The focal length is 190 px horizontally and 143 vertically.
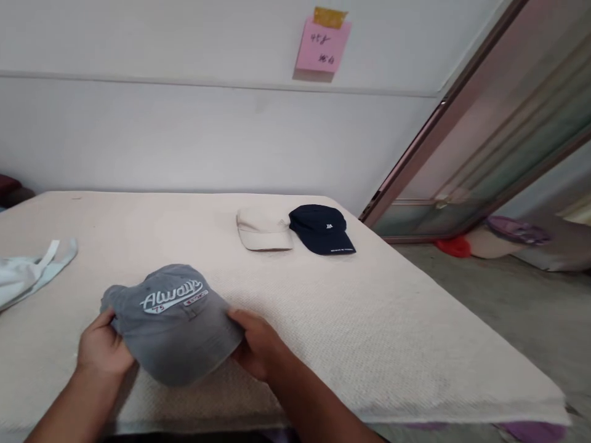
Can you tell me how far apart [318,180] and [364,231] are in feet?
1.40

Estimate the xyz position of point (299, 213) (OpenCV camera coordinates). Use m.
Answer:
(0.006, -0.034, 0.676)

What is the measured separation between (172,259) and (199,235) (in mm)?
130

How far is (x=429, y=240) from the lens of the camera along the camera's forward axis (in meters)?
1.65

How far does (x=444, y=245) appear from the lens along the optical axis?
1637mm

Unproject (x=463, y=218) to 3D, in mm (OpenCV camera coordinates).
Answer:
(958, -22, 1557)

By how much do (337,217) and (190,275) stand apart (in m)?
0.49

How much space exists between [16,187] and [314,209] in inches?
45.31

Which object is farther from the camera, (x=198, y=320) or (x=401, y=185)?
(x=401, y=185)

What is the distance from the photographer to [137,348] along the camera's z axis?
0.20 metres

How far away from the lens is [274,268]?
1.637ft

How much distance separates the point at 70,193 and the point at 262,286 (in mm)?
917

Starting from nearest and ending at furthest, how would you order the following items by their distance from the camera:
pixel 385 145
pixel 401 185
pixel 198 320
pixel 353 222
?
pixel 198 320 → pixel 353 222 → pixel 385 145 → pixel 401 185

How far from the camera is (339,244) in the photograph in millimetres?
624

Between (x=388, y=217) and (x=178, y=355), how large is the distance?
4.820ft

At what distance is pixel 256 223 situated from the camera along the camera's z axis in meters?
0.60

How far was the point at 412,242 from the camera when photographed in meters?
1.66

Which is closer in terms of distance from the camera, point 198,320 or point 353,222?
point 198,320

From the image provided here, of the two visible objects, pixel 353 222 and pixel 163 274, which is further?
pixel 353 222

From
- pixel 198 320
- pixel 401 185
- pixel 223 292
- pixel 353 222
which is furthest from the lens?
pixel 401 185

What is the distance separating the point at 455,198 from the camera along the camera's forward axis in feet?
4.47

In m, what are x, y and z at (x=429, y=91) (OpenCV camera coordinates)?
(0.424, -0.586, 0.837)

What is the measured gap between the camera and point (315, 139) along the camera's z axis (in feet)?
2.78
